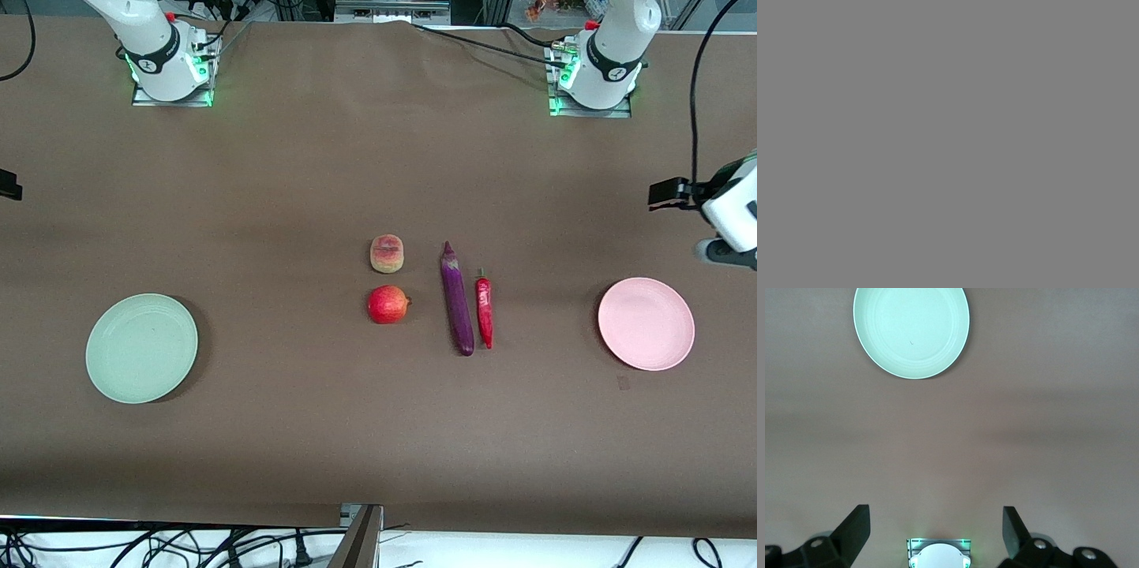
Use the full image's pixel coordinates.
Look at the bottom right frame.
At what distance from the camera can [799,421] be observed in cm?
54.2

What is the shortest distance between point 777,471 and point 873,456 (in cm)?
26.3

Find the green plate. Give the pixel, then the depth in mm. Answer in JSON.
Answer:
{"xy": [911, 332], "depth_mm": 467}

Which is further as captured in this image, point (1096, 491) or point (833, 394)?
point (1096, 491)

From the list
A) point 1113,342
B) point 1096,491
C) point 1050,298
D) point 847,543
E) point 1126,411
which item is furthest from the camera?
point 1096,491

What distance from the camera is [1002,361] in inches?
19.45

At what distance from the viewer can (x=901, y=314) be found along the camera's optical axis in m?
0.46

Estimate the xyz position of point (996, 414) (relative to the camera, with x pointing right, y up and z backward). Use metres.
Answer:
(0.103, 0.035, -0.540)

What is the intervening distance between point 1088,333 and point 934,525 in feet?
2.06

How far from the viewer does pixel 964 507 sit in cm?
64.3

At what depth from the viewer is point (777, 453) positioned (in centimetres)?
57.5

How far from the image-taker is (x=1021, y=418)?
54.3 centimetres

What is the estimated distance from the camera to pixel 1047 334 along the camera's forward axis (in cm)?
47.4

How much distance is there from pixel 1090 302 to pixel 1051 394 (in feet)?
0.64

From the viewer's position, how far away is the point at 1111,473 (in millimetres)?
605

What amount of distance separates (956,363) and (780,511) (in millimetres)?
648

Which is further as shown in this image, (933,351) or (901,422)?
(901,422)

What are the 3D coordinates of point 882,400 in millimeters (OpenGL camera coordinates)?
(-166, 67, -524)
